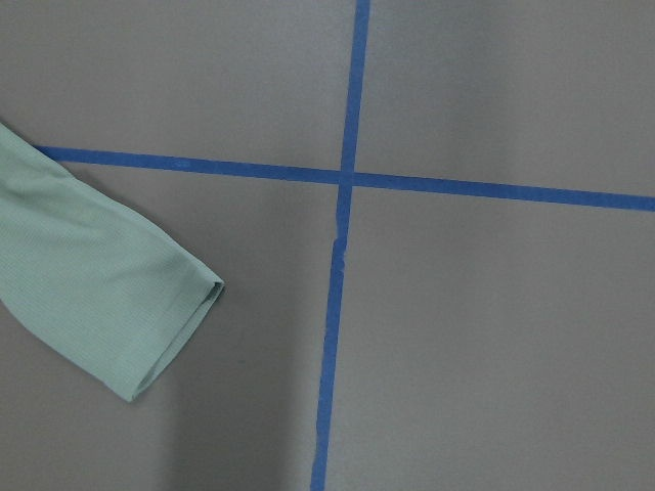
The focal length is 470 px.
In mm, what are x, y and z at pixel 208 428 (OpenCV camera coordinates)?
(-87, 133, 341)

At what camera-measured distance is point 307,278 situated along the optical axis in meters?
0.340

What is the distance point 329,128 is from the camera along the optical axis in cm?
34.2

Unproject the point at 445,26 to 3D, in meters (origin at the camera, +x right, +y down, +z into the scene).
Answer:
(0.084, -0.157, 0.340)

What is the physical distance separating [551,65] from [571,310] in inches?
6.84

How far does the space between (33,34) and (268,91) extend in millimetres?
185

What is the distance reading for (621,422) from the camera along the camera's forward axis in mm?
327

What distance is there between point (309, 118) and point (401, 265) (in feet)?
0.412

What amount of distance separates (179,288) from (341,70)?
19.6 centimetres

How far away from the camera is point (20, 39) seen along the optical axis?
13.98 inches

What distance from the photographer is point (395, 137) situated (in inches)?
13.38

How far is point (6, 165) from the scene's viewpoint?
350mm

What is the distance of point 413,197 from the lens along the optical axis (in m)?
0.338

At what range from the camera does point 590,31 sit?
1.099ft

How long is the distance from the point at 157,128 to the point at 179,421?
0.705 ft

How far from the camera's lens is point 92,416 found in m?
0.346

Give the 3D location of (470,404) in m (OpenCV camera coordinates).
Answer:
(0.099, 0.113, 0.332)

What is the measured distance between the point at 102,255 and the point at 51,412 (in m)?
0.123
